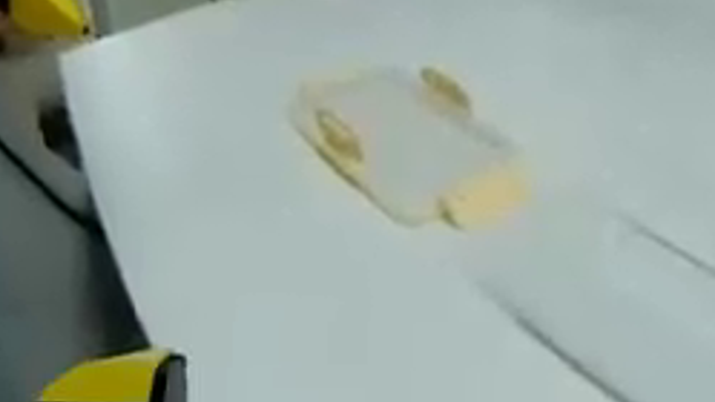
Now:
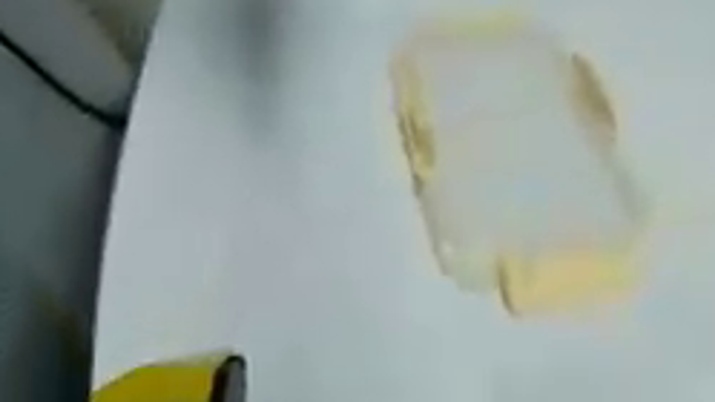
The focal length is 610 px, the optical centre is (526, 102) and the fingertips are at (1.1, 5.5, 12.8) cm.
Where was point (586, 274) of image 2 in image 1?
[499, 192]
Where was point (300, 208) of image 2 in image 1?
[271, 223]
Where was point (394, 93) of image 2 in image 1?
[301, 132]
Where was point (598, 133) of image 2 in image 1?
[456, 114]
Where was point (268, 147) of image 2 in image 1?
[229, 192]
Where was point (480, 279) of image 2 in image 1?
[427, 216]
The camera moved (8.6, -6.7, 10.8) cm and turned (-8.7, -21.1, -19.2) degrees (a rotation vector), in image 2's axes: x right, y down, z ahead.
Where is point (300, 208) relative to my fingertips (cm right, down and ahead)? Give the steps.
Same point in image 1: (271, 223)
Lens distortion: significant, but it mostly cancels in the depth
With the camera's turn undone = (271, 223) rotated by (8.7, 21.1, 19.2) degrees = (499, 77)
Shift in x = 499 − 300 = 199 px
Pixels from centre = 499 − 526 = -27 px
Depth = (focal length × move right − pixels from centre × move ahead) / shift = (610 × 8.6 − (-27) × 10.8) / 199 = (5246 − (-291.6)) / 199 = 5537.6 / 199 = 27.8 cm
Right of the camera ≈ -11.0 cm
Down from the camera ≈ 5.1 cm
From the fingertips = (right, down, depth) − fingertips = (-11.0, 5.1, 27.8) − (1.1, 5.5, 12.8) = (-12.1, -0.4, 15.0) cm
Between the fingers? no
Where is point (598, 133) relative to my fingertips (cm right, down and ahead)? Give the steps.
Same point in image 1: (456, 114)
Lens distortion: small
With the camera's turn undone = (456, 114) rotated by (8.7, 21.1, 19.2) degrees = (697, 35)
Shift in x = 697 − 598 = 99 px
Pixels from centre = 697 − 526 = 171 px
Depth = (focal length × move right − pixels from centre × move ahead) / shift = (610 × 8.6 − 171 × 10.8) / 99 = (5246 − 1846.8) / 99 = 3399.2 / 99 = 34.3 cm
Right of the camera = (x − centre x) × depth / focal length = (598 − 526) × 34.3 / 610 = 4.0 cm
Down from the camera = (y − centre y) × depth / focal length = (133 − 102) × 34.3 / 610 = 1.7 cm
From the fingertips = (right, down, depth) − fingertips = (4.0, 1.7, 34.3) − (1.1, 5.5, 12.8) = (2.9, -3.8, 21.5) cm
Between the fingers? no
